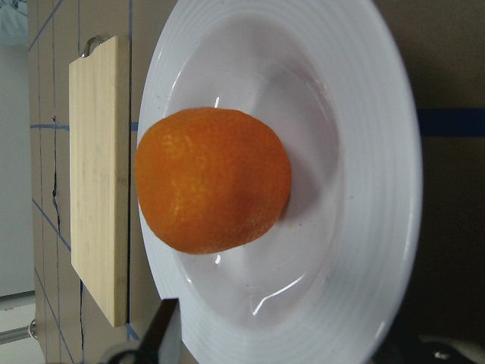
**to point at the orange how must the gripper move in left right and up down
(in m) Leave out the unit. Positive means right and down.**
(-0.024, -0.065)

